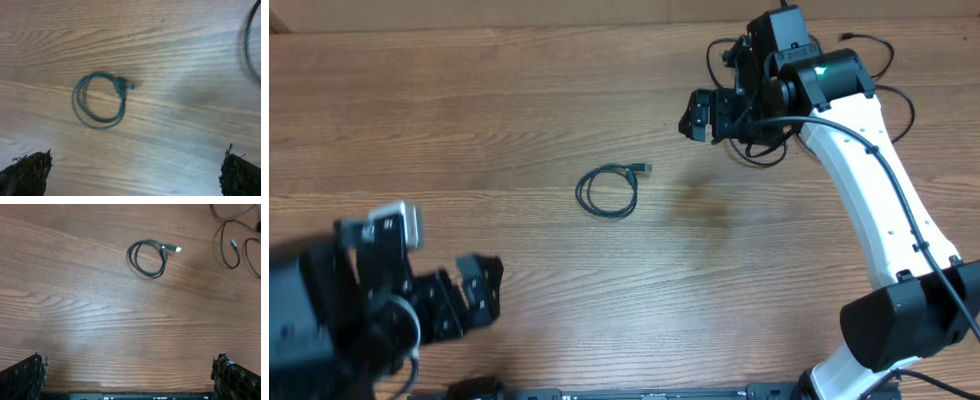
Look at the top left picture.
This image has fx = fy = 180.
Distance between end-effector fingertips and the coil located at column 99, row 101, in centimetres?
The gap is 26.9 centimetres.

